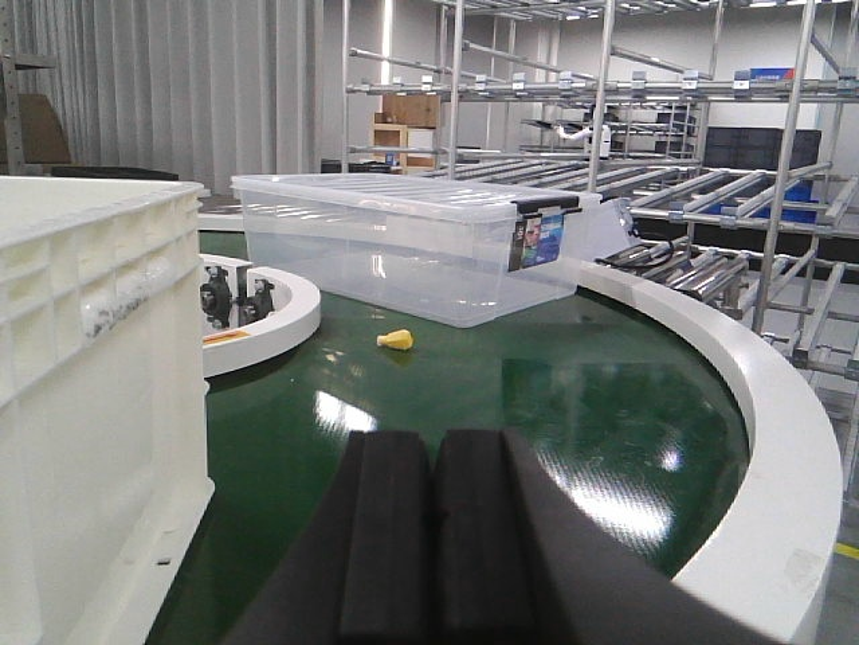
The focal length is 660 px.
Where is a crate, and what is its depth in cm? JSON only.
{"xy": [434, 249], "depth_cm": 94.9}
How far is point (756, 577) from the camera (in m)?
0.374
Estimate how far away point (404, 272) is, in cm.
99.9
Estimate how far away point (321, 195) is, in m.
1.075
